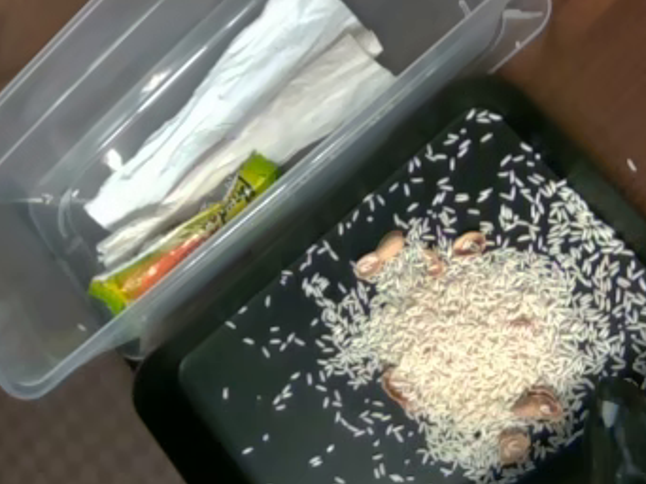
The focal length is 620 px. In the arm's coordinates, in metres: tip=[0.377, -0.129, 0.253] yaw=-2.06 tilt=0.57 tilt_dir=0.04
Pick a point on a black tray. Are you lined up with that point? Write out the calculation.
Black tray: pixel (203, 362)
Spot straight below the gripper: (421, 295)
Gap right in the image ~ -0.133 m
Gap up in the image ~ -0.045 m
Image right, in the arm's axes = (cos(yaw), sin(yaw)) = (cos(-2.06), sin(-2.06)) = (-0.470, -0.883)
Image up, in the arm's axes = (-sin(yaw), cos(yaw)) = (0.883, -0.470)
Move = gap right * image right + gap up * image up = -0.133 * (-0.470, -0.883) + (-0.045) * (0.883, -0.470) = (0.023, 0.139) m
Goal = tip + move = (0.377, -0.129) + (0.023, 0.139) = (0.400, 0.010) m
Distance to move = sqrt(0.023**2 + 0.139**2) = 0.141 m
Lined up (within 0.02 m)? 0.141 >= 0.02, so no
